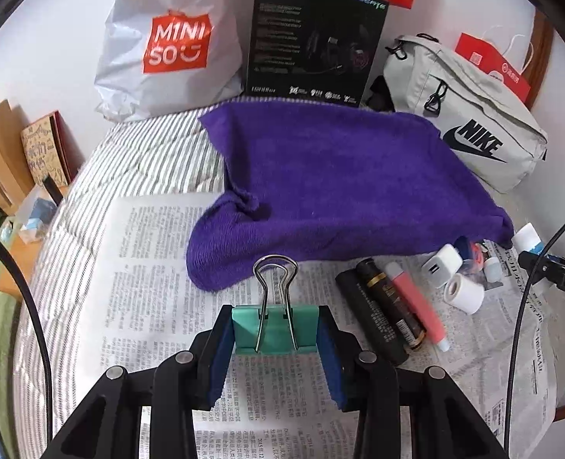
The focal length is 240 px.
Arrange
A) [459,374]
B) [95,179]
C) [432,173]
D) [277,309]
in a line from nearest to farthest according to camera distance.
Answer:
[277,309], [459,374], [95,179], [432,173]

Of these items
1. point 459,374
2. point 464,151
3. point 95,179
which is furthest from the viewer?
point 464,151

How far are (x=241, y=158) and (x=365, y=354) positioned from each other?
0.676ft

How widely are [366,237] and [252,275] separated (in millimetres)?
88

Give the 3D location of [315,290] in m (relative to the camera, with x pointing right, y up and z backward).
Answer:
(0.024, -0.044, -0.168)

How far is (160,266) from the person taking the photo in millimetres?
161

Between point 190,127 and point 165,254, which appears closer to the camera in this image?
point 165,254

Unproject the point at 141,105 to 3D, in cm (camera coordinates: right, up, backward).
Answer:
(-20.5, 19.1, -27.5)

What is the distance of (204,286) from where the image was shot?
0.15 m

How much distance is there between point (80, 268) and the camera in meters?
0.15

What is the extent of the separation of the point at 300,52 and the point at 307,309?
385mm

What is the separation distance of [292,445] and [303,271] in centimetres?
12.3

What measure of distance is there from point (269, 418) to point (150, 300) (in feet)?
0.36

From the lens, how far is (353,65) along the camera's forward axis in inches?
12.91

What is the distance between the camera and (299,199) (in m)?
0.21

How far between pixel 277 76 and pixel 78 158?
570 mm

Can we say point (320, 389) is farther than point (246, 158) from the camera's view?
No

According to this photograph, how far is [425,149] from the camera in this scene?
32.1cm

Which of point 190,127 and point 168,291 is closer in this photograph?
point 168,291

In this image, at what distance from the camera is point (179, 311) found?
14.3 cm

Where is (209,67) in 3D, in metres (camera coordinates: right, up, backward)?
(-0.096, 0.227, -0.264)

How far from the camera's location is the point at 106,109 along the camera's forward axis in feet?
0.89

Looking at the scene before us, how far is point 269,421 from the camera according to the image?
0.347 ft
